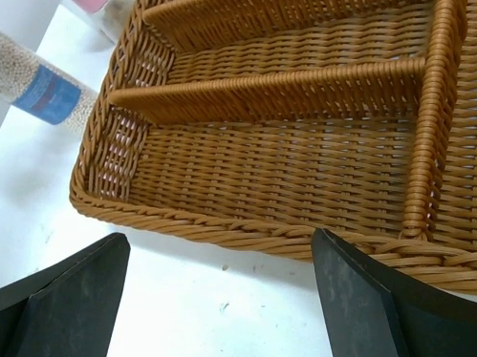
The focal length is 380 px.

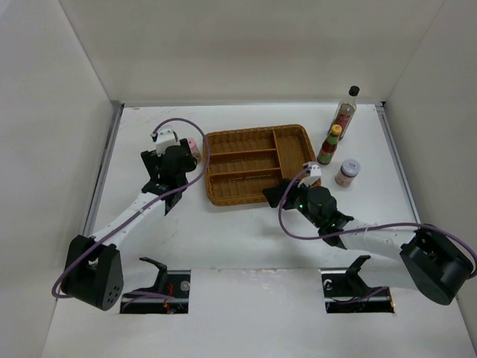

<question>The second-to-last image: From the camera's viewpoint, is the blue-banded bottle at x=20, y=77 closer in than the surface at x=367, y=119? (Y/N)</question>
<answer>N</answer>
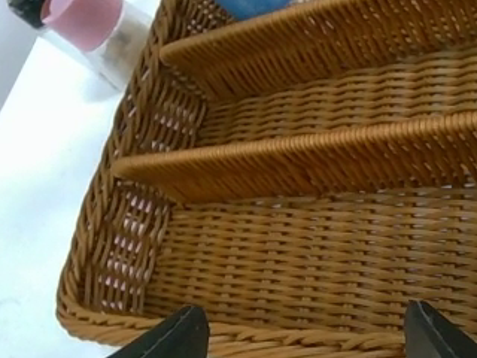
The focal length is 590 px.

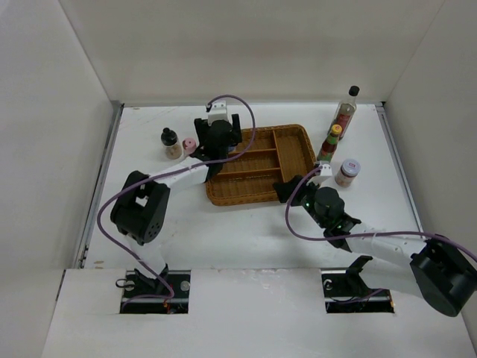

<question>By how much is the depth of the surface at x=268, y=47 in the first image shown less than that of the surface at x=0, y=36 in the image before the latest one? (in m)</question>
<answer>0.479 m</answer>
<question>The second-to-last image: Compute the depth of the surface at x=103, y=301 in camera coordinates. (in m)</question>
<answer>0.355 m</answer>
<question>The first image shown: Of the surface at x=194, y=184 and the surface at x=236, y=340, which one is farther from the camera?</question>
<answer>the surface at x=194, y=184</answer>
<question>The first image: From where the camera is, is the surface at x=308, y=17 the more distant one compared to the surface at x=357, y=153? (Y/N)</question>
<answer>Y</answer>
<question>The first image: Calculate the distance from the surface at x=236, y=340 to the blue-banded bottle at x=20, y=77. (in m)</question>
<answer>0.317 m</answer>
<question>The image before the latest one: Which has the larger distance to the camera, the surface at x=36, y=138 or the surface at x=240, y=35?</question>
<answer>the surface at x=36, y=138</answer>
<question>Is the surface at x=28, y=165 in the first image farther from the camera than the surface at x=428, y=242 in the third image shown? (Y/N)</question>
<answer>Y</answer>
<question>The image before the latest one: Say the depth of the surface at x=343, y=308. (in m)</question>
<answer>0.281 m</answer>
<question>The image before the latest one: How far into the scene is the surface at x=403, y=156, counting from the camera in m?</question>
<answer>0.258 m</answer>
